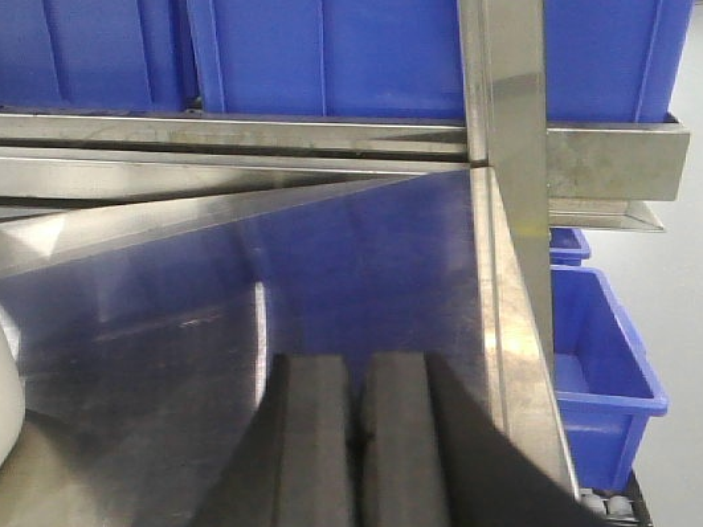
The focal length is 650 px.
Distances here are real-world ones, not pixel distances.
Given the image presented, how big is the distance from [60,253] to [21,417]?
0.694 feet

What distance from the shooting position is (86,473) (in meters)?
0.288

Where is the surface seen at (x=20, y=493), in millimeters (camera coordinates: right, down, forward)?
(-138, 95, 284)

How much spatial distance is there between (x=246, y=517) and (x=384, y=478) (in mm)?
18

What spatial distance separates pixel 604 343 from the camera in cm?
111.8

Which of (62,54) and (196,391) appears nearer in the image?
(196,391)

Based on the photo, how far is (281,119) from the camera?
0.615 metres

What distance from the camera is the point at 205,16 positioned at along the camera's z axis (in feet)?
1.888

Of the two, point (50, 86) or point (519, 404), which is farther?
point (50, 86)

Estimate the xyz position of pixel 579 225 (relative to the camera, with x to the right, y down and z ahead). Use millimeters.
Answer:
(220, -37, 635)

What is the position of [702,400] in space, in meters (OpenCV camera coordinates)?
(0.731, 0.284, 1.396)

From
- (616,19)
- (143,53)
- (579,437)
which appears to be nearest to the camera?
(616,19)

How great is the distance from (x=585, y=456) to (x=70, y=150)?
78.2 centimetres

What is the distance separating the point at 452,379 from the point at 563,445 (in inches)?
7.58

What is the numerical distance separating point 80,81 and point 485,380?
21.50 inches

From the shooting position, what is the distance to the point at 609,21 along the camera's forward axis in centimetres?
55.5

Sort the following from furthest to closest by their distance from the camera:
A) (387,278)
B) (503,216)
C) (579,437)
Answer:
(579,437), (503,216), (387,278)

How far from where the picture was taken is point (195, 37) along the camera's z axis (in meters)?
0.594

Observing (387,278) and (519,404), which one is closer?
(519,404)

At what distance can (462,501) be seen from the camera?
78 millimetres

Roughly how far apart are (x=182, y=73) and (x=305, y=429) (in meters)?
0.637

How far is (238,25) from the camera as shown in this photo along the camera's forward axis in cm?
57.3

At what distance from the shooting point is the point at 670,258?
1859 mm
